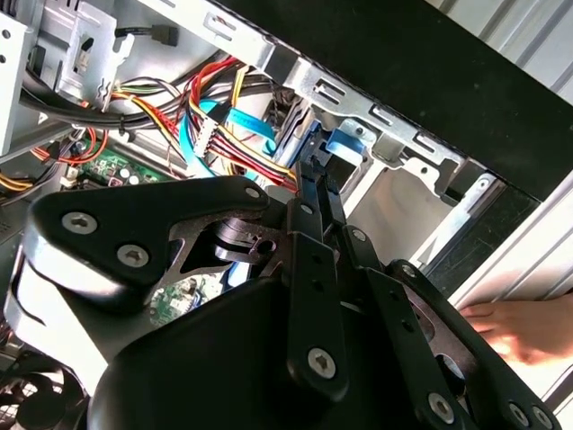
1. The spot at (88, 57) or the spot at (173, 28): which one is nearer the camera?
The spot at (88, 57)
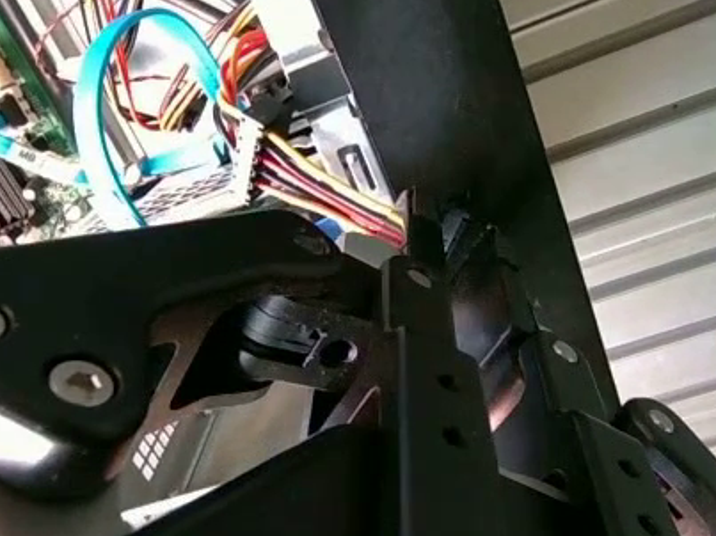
2. The spot at (121, 157) or the spot at (146, 400): which one is nearer the camera?
The spot at (146, 400)
